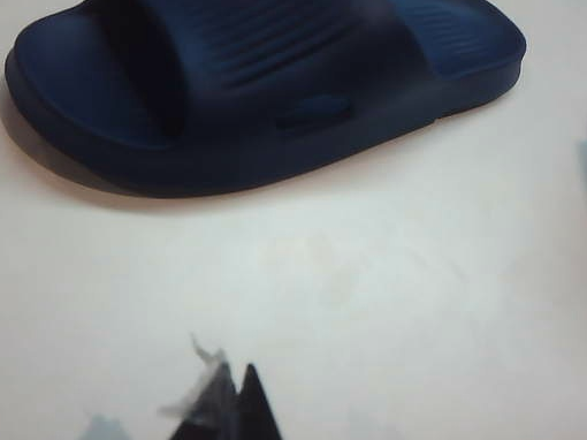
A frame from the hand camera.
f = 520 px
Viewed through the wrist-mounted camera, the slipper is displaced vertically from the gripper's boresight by 0.019 m up.
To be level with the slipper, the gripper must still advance 0.131 m.
